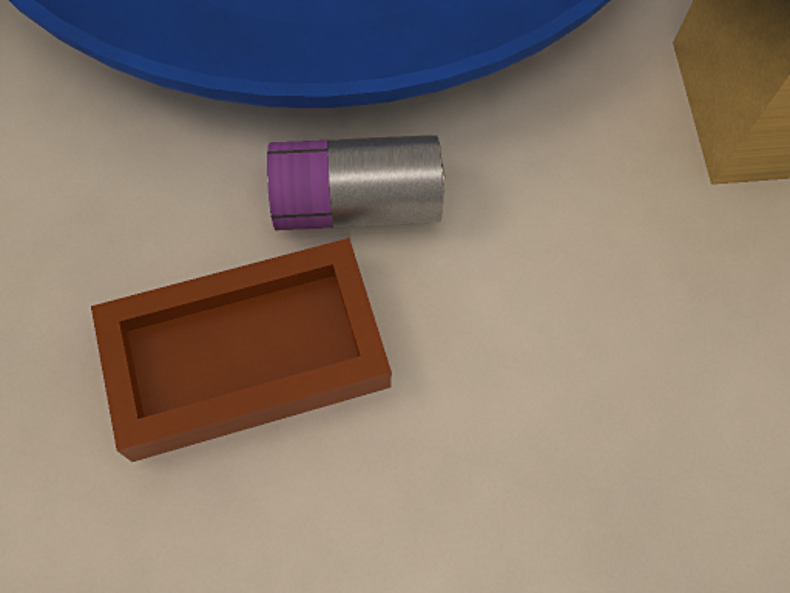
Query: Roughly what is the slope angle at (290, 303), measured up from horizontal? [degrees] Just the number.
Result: 0
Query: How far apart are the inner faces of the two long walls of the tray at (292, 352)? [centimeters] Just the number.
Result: 3
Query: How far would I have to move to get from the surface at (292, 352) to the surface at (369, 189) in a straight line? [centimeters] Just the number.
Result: 5
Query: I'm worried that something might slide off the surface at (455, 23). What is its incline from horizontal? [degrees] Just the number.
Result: 18
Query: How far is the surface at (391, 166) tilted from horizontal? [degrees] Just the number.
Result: 11
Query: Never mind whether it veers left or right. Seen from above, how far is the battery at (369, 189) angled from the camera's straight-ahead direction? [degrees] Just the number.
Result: 85
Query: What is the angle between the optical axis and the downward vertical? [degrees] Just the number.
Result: 22
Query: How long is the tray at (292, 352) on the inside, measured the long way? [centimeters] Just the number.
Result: 6
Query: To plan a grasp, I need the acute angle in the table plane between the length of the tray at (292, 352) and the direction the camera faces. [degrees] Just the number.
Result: 71
